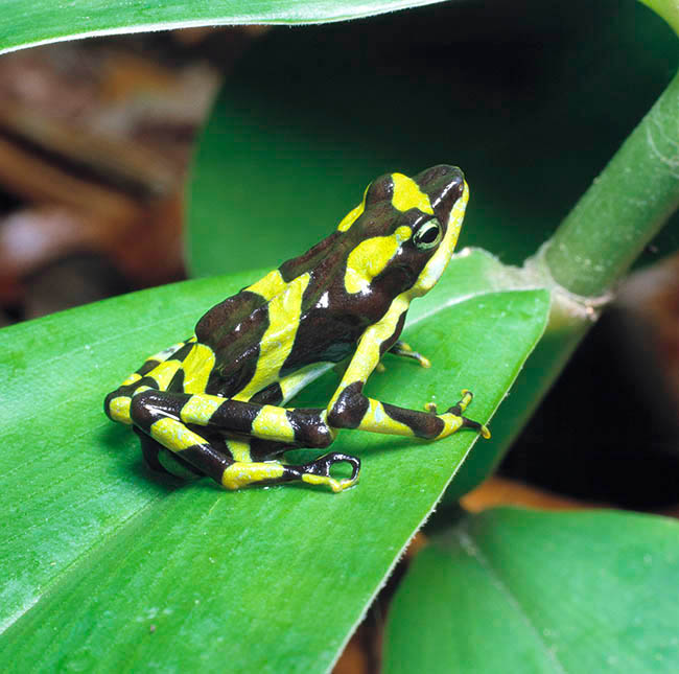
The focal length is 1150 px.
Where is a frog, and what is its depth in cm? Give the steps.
Pixel: (299, 346)
Edges: (151, 468), (468, 195)
Apparent size = √((468 - 151)² + (468 - 195)²) = 418 px
True size ≈ 3.9 cm
Distance = focal length × true size / apparent size = 1150 × 3.9 / 418 = 10.7 cm
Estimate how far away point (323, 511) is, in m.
0.095
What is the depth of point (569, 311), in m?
0.119
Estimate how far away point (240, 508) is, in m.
0.097
